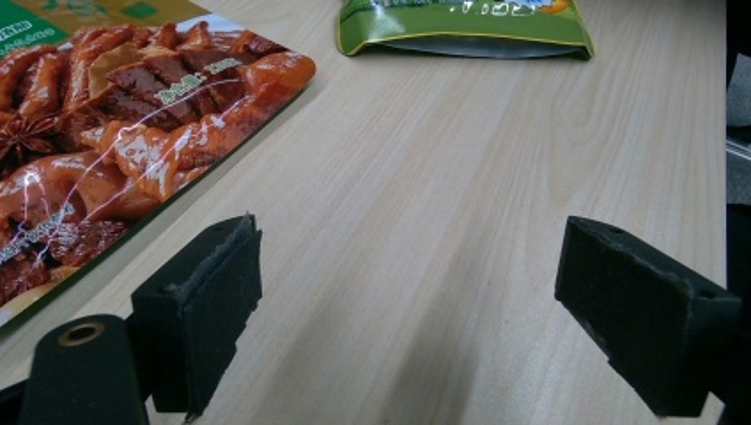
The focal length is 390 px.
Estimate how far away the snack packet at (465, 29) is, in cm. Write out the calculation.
Real span ≈ 13.6 cm
Edges: (337, 29), (585, 29)
Apparent span = 585 - 337 = 248 px
Distance = focal length × real span / apparent span = 390 × 13.6 / 248 = 21.4 cm
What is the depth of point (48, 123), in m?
0.143
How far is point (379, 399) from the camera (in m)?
0.117
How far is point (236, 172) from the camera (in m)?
0.154
